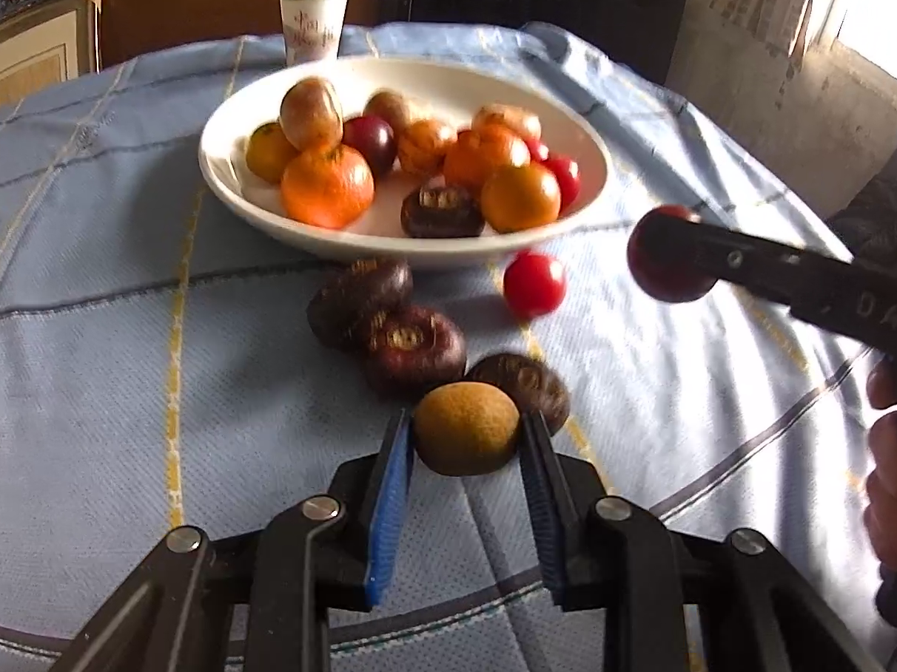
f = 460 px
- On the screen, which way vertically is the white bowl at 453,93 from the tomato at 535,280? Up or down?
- Up
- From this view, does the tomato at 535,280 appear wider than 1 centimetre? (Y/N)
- Y
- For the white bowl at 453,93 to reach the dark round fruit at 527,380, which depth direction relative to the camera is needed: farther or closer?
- Closer
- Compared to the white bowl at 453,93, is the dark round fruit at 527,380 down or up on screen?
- Down
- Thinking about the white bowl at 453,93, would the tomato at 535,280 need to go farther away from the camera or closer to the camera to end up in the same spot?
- Farther
